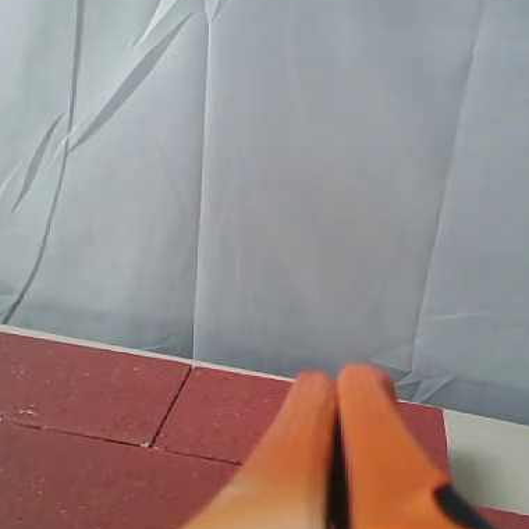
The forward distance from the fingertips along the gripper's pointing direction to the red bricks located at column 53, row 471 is 30.8 centimetres.
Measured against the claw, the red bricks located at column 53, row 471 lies left.
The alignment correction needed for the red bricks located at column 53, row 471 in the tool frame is 20.4 centimetres to the left and 25.7 centimetres down.
